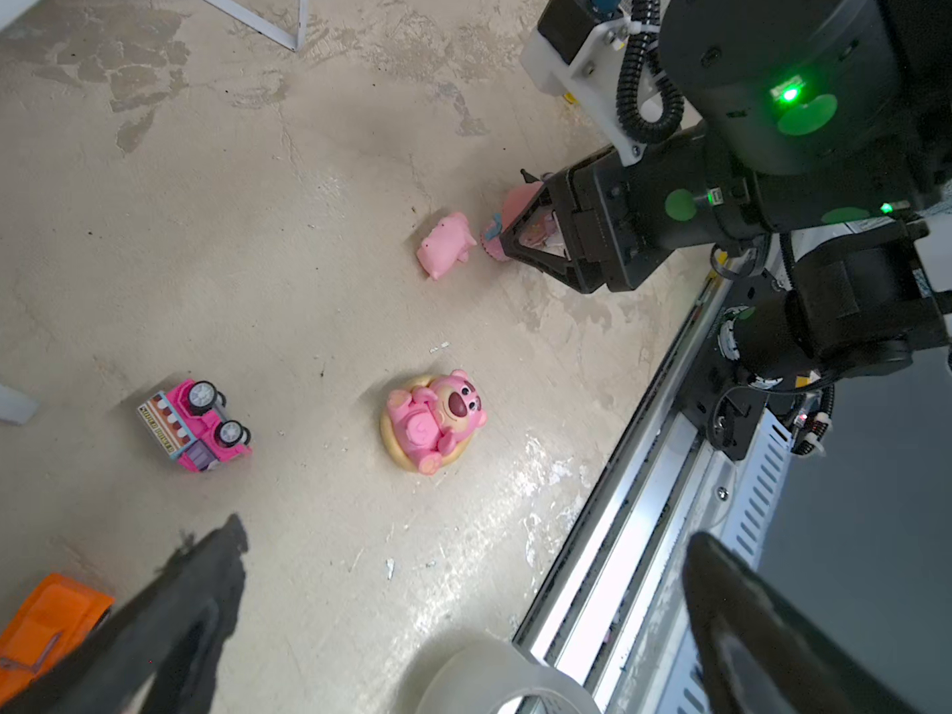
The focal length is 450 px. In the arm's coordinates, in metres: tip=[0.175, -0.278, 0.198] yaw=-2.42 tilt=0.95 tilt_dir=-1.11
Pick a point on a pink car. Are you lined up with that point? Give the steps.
Pink car: at (195, 424)
Spot straight below the gripper: (346, 540)
Error right in the picture: about -0.082 m
Error up in the picture: about 0.051 m
Picture right, in the arm's axes = (cos(yaw), sin(yaw)) = (cos(-2.42), sin(-2.42)) = (-0.751, -0.661)
Picture up, in the arm's axes = (-sin(yaw), cos(yaw)) = (0.661, -0.751)
Move = error right * picture right + error up * picture up = -0.082 * (-0.751, -0.661) + 0.051 * (0.661, -0.751) = (0.095, 0.016) m
Goal = tip + move = (0.175, -0.278) + (0.095, 0.016) = (0.270, -0.262) m
Distance to move = sqrt(0.095^2 + 0.016^2) = 0.096 m
Lined up (within 0.02 m)? 0.096 >= 0.02, so no
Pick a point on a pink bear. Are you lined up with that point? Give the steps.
Pink bear: at (435, 420)
Spot straight below the gripper: (346, 540)
Error right in the picture: about 0.040 m
Error up in the picture: about 0.057 m
Picture right, in the arm's axes = (cos(yaw), sin(yaw)) = (cos(-2.42), sin(-2.42)) = (-0.751, -0.661)
Picture up, in the arm's axes = (-sin(yaw), cos(yaw)) = (0.661, -0.751)
Move = error right * picture right + error up * picture up = 0.040 * (-0.751, -0.661) + 0.057 * (0.661, -0.751) = (0.008, -0.069) m
Goal = tip + move = (0.175, -0.278) + (0.008, -0.069) = (0.183, -0.347) m
Distance to move = sqrt(0.008^2 + (-0.069)^2) = 0.069 m
Lined up (within 0.02 m)? 0.069 >= 0.02, so no
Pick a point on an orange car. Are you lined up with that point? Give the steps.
Orange car: at (35, 637)
Spot straight below the gripper: (346, 540)
Error right in the picture: about -0.121 m
Error up in the picture: about -0.030 m
Picture right, in the arm's axes = (cos(yaw), sin(yaw)) = (cos(-2.42), sin(-2.42)) = (-0.751, -0.661)
Picture up, in the arm's axes = (-sin(yaw), cos(yaw)) = (0.661, -0.751)
Move = error right * picture right + error up * picture up = -0.121 * (-0.751, -0.661) + (-0.030) * (0.661, -0.751) = (0.071, 0.103) m
Goal = tip + move = (0.175, -0.278) + (0.071, 0.103) = (0.246, -0.175) m
Distance to move = sqrt(0.071^2 + 0.103^2) = 0.125 m
Lined up (within 0.02 m)? 0.125 >= 0.02, so no
